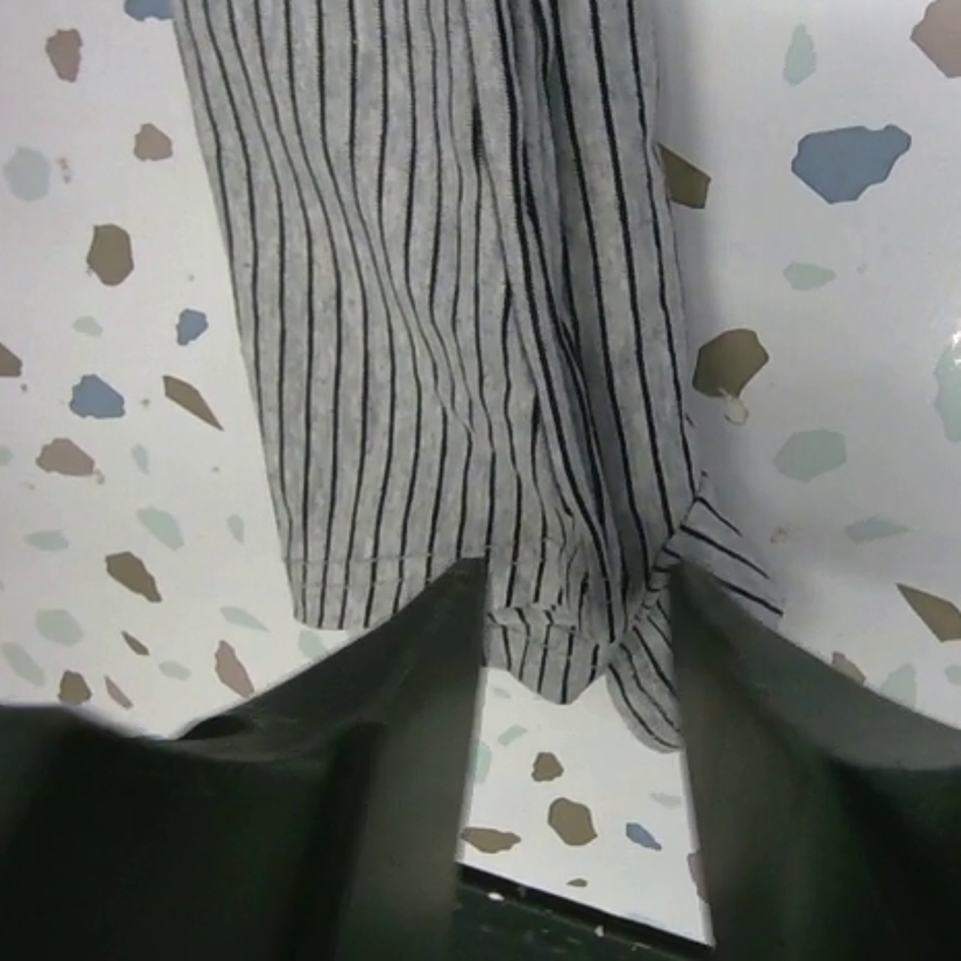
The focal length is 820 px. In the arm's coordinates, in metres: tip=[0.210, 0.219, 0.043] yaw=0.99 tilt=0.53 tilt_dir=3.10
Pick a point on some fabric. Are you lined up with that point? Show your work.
Fabric: at (428, 143)
Going straight down, the gripper lands at: (599, 530)
Offset right in the picture ≈ -0.036 m
Offset up in the picture ≈ 0.072 m
Picture right, in the arm's axes = (cos(yaw), sin(yaw)) = (cos(0.99), sin(0.99)) = (0.549, 0.836)
Picture up, in the arm's axes = (-sin(yaw), cos(yaw)) = (-0.836, 0.549)
Move = offset right × picture right + offset up × picture up = -0.036 × (0.549, 0.836) + 0.072 × (-0.836, 0.549) = (-0.080, 0.009) m
New position = tip + move = (0.210, 0.219) + (-0.080, 0.009) = (0.130, 0.228) m
Distance to move = √((-0.080)² + 0.009²) = 0.081 m
Lined up (within 0.02 m)? 0.081 ≥ 0.02, so no
